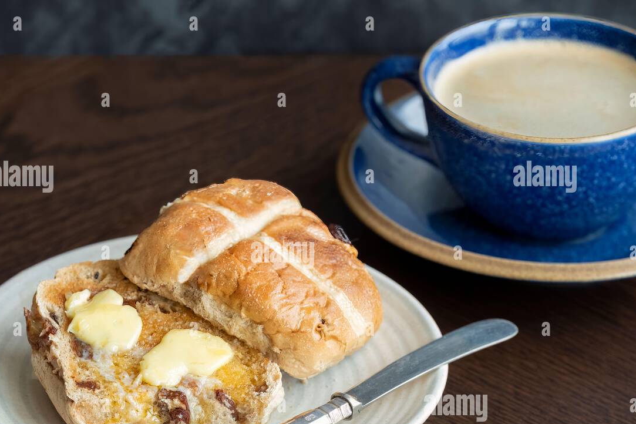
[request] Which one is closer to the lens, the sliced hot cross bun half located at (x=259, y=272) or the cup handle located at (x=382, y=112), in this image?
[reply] The sliced hot cross bun half, it seems.
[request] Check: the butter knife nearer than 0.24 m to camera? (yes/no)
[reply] No
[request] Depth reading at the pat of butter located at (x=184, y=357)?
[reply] Looks like 0.469 m.
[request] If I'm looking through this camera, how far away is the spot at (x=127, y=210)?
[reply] Roughly 0.633 m from the viewpoint.
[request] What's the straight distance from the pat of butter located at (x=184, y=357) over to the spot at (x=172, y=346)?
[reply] Roughly 0.006 m.
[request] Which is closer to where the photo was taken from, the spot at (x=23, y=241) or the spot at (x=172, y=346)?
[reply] It looks like the spot at (x=172, y=346) is nearer.
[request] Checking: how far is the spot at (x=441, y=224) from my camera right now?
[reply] The camera is 0.604 m from the spot at (x=441, y=224).
